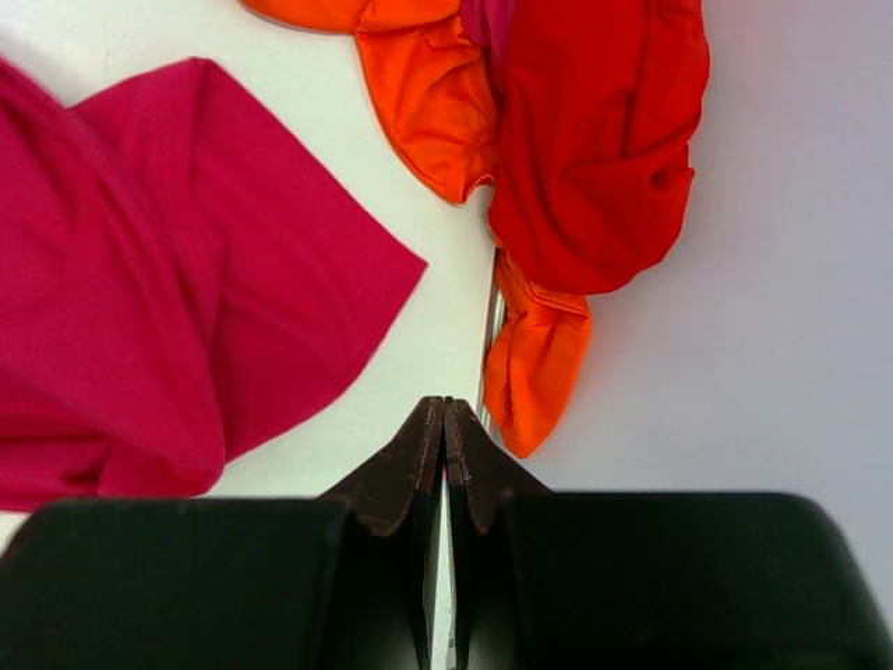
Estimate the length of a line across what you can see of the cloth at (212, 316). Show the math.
True size ≈ 24.8 cm
Opposite edges: (212, 63), (212, 483)
Apparent size = 483 - 63 = 420 px
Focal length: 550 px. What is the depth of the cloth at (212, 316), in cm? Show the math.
Distance from the camera = focal length · true size / apparent size = 550 · 24.8 / 420 = 32.5 cm
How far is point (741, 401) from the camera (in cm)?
35.1
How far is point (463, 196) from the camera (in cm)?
40.5
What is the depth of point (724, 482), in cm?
35.6
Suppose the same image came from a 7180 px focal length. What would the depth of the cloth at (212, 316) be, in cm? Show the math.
Distance from the camera = focal length · true size / apparent size = 7180 · 24.8 / 420 = 424.0 cm
